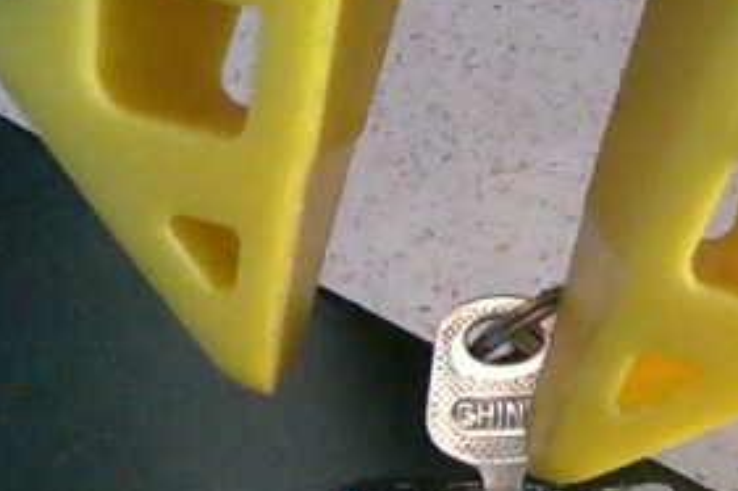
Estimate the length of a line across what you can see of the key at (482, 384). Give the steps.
Physical size: about 1.6 cm
Edge pixels: (468, 463), (500, 296)
Size in the image = sqrt((500 - 468)^2 + (463 - 296)^2) = 170 px
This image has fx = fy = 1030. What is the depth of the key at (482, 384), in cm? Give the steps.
Distance = focal length * physical size / size in the image = 1030 * 1.6 / 170 = 9.7 cm
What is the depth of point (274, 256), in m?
0.072
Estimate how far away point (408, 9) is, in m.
0.352
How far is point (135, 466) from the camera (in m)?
0.114
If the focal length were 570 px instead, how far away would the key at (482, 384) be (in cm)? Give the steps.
Distance = focal length * physical size / size in the image = 570 * 1.6 / 170 = 5.4 cm
